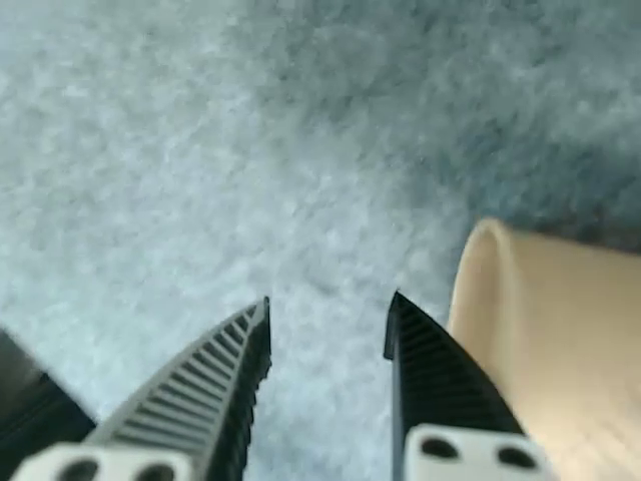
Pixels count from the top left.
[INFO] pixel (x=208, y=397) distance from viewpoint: 90 mm
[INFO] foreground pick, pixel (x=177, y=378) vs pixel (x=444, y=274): pixel (x=177, y=378)
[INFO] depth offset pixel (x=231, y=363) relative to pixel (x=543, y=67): -53 mm
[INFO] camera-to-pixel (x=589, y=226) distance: 165 mm
